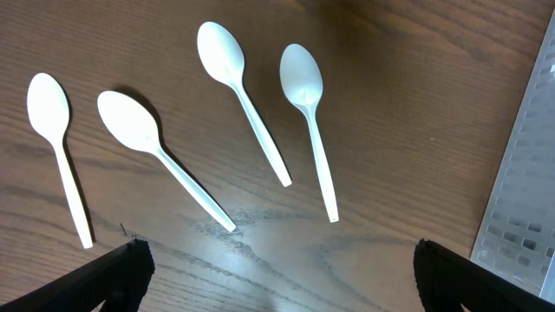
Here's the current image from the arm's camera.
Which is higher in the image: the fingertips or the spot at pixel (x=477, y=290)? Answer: In the image, the fingertips appear higher than the spot at pixel (x=477, y=290).
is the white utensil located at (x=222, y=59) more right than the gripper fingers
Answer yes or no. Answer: no
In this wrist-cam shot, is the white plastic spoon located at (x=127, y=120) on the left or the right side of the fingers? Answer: My answer: left.
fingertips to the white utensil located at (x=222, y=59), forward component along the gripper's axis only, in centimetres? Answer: Approx. 19.8 centimetres.
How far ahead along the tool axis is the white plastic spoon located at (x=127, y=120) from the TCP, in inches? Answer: It's 6.8 inches.
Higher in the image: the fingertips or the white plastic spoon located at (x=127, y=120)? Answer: In the image, the white plastic spoon located at (x=127, y=120) appears higher than the fingertips.
